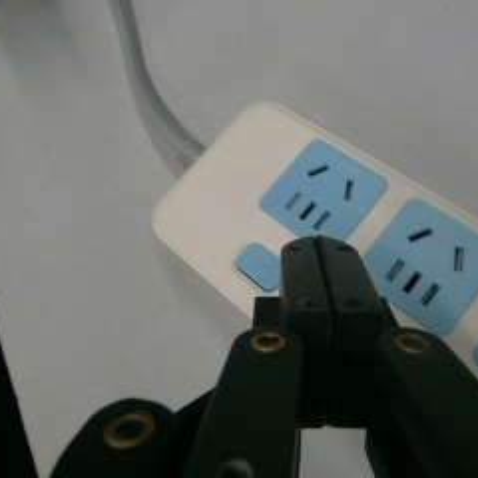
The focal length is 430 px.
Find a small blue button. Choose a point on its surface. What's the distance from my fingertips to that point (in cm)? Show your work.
Where the fingertips would meet: at (304, 264), depth ≈ 11.2 cm
Small blue button: at (259, 267), depth ≈ 14.7 cm
Ahead = object depth - fingertip depth = 14.7 - 11.2 = 3.5 cm
Right of the fingertips ≈ -1.2 cm
Down from the fingertips ≈ 0.3 cm
Straight-line distance = sqrt(ahead^2 + right^2 + down^2) = sqrt(3.5^2 + (-1.2)^2 + 0.3^2) = 3.7 cm
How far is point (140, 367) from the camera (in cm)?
17.4
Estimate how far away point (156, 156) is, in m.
0.21
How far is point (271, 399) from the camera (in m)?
0.06
